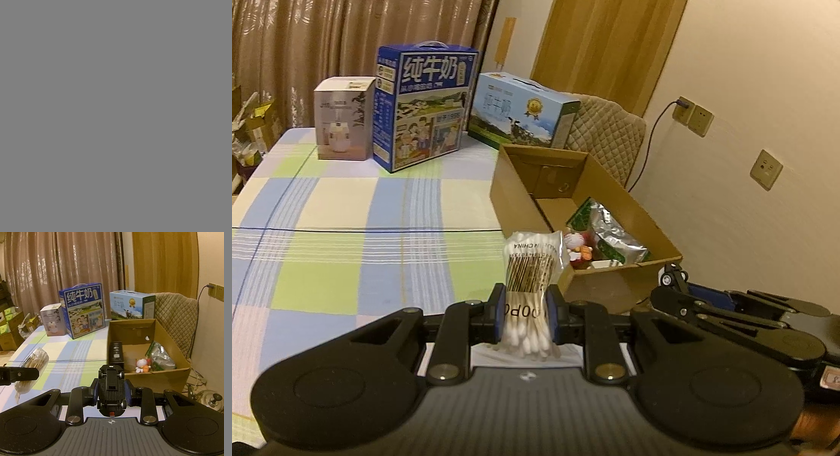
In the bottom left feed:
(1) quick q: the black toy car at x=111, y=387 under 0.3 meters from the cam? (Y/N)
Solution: Y
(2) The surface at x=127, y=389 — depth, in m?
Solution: Approximately 0.111 meters.
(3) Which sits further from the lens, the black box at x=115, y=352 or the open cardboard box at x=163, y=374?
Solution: The black box, it's more distant.
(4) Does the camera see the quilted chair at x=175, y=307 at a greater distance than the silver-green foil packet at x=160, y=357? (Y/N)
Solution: Y
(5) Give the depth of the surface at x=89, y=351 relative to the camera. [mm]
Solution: 610 millimeters or so.
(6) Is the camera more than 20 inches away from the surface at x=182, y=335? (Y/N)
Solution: Y
